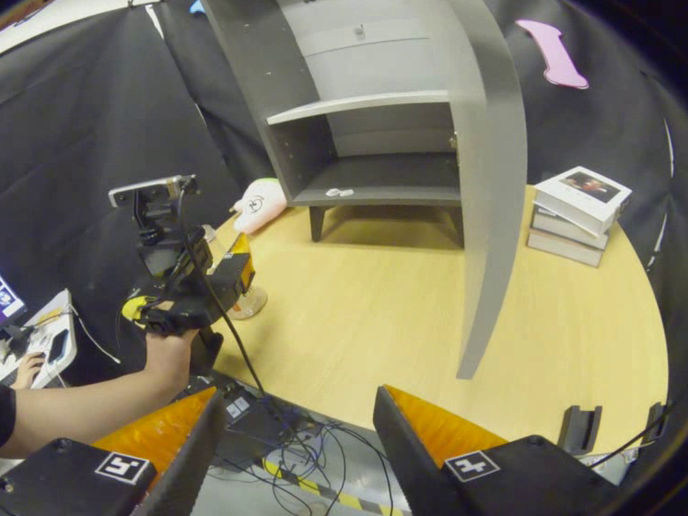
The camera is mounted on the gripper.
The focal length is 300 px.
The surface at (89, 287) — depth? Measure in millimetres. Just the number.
812

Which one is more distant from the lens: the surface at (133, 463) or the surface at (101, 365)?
surface at (101, 365)

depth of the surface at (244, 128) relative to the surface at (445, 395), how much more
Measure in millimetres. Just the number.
721

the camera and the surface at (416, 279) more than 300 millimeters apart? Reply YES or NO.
YES.

